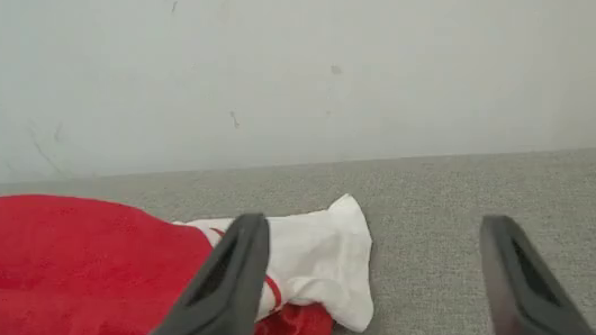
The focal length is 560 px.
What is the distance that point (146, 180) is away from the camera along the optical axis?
1.677 ft

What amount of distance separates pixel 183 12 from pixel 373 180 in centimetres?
28.3

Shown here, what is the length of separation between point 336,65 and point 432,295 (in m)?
0.324

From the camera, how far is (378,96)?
568mm

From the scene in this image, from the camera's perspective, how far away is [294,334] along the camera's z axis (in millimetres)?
268

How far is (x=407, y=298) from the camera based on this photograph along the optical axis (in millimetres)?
291

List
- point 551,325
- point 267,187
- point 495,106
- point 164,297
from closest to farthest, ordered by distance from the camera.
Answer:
1. point 551,325
2. point 164,297
3. point 267,187
4. point 495,106

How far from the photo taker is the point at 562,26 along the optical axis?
0.484 metres

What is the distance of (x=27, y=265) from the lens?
0.883ft

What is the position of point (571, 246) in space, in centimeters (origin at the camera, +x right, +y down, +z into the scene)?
(15.7, 4.7, 30.3)

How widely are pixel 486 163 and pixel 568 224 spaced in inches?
4.06

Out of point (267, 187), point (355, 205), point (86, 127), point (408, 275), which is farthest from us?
point (86, 127)

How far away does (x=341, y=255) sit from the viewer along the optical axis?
0.314 meters

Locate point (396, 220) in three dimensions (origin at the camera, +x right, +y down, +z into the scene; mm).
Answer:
(64, 36, 362)

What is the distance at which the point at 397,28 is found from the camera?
0.526 m

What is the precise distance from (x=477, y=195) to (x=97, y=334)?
0.249 m

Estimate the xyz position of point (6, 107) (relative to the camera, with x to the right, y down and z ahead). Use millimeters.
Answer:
(-341, -71, 698)

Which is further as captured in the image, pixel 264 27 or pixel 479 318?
pixel 264 27

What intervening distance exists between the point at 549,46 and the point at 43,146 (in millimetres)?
593

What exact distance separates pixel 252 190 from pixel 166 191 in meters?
0.079

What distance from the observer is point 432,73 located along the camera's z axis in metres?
0.540

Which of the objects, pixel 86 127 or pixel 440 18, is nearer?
pixel 440 18

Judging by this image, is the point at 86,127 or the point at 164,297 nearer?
the point at 164,297
